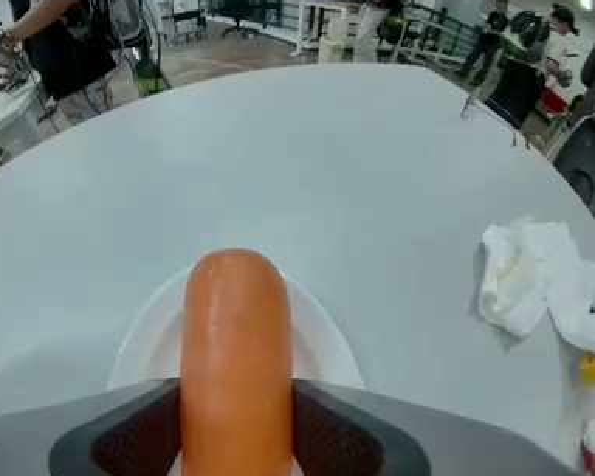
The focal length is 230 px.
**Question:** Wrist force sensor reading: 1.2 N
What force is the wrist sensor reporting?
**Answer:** The wrist sensor is reporting 1.2 N.

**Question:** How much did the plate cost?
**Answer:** Can't tell from the photo.

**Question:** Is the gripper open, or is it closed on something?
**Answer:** The gripper is closed around an object.

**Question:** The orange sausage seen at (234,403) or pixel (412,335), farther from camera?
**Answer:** pixel (412,335)

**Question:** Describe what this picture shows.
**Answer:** A gripper holds an orange, sausage-shaped object above a white plate on a pale table, with crumpled white tissues to the right and people and equipment in the background.

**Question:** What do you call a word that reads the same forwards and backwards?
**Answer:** It is called a palindrome.

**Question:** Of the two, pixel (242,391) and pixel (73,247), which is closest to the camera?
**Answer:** pixel (242,391)

